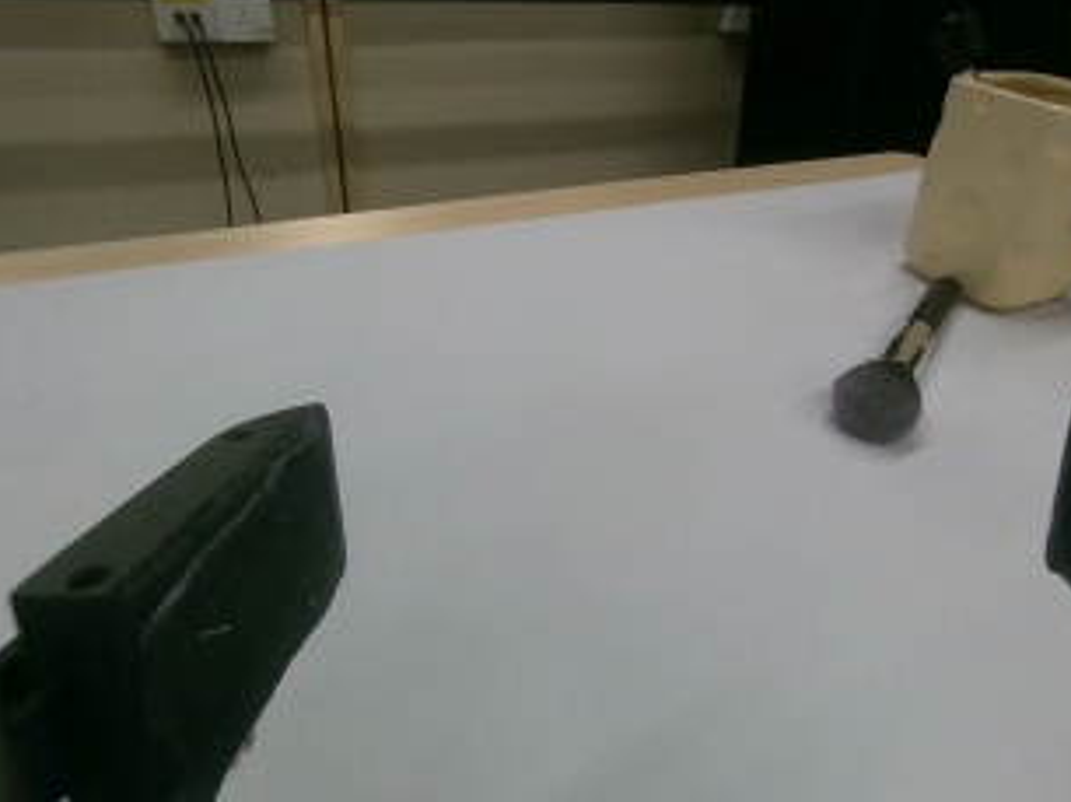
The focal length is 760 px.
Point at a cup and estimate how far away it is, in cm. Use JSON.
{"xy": [1037, 138], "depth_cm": 36.1}
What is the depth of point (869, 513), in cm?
26.5
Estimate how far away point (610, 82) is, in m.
1.678
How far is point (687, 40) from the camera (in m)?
1.732
